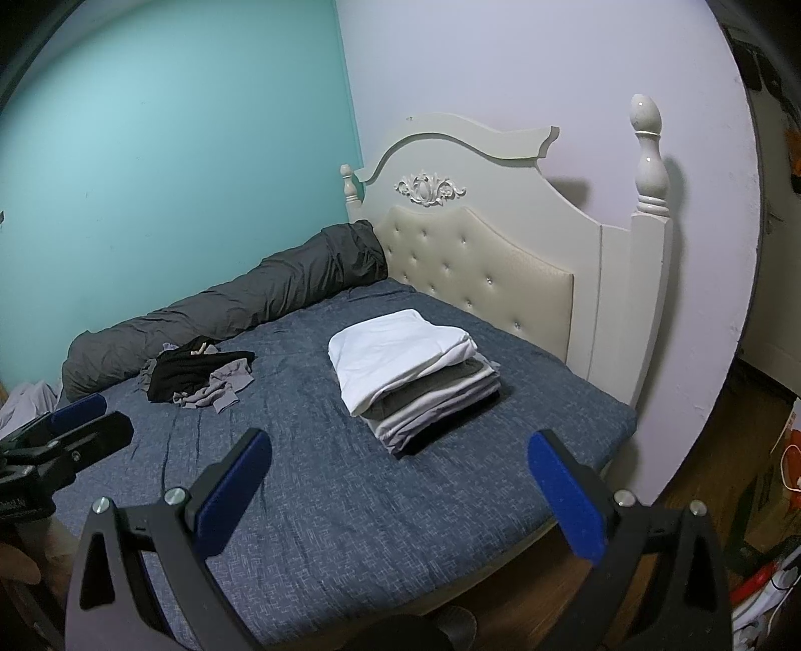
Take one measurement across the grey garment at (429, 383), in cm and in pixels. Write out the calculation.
True size ≈ 23.3 cm
Edges: (363, 417), (477, 360)
Apparent size = sqrt((477 - 363)^2 + (417 - 360)^2) = 127 px
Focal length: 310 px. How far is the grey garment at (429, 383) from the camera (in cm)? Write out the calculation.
Distance from the camera = focal length * true size / apparent size = 310 * 23.3 / 127 = 56.9 cm
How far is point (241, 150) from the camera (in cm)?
106.6
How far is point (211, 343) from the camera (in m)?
1.02
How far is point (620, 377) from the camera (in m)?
0.53
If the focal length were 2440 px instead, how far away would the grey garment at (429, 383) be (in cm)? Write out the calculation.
Distance from the camera = focal length * true size / apparent size = 2440 * 23.3 / 127 = 447.7 cm
